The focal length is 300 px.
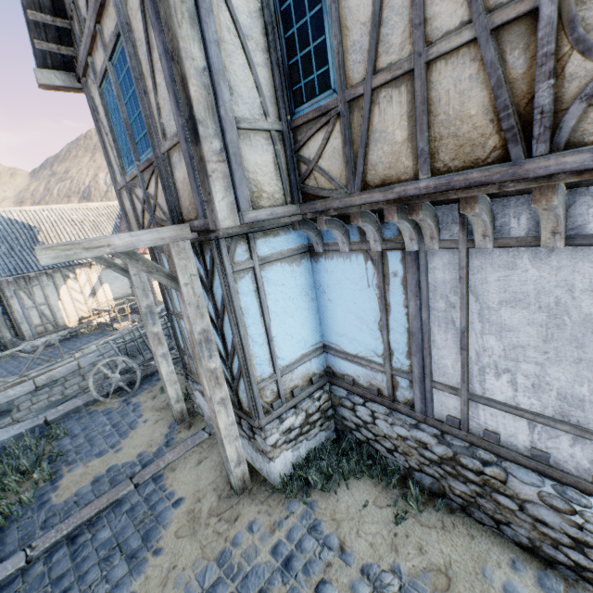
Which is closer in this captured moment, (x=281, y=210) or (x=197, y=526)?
(x=281, y=210)

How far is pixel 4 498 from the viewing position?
526cm

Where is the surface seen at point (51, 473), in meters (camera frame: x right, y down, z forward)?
(-4.61, 3.34, 5.57)

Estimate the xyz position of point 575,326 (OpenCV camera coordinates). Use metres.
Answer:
(2.44, 0.26, 2.59)

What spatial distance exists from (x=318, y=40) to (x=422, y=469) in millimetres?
5327

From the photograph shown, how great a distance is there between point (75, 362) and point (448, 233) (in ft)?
43.7

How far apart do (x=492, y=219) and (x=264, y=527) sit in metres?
4.69

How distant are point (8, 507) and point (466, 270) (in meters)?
7.76

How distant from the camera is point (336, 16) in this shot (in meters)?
2.71

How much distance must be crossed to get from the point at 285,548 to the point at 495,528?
256 centimetres

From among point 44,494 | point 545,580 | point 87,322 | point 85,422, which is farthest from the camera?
point 87,322

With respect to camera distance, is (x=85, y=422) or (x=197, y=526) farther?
(x=85, y=422)

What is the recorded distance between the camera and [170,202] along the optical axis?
3.99 m

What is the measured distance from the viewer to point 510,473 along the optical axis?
3244mm

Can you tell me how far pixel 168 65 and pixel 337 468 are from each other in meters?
5.44

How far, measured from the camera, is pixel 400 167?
2727 mm

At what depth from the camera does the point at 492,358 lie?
3.19m

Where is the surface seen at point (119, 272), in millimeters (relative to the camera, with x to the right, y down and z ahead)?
(-3300, -442, 5543)

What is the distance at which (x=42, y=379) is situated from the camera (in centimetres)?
1048

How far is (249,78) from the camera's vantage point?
10.5 ft

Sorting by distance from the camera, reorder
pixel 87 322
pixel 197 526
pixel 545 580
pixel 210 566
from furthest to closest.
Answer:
pixel 87 322 > pixel 197 526 > pixel 210 566 > pixel 545 580

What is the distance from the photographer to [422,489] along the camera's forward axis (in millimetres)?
4152

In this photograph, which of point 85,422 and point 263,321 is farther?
point 85,422
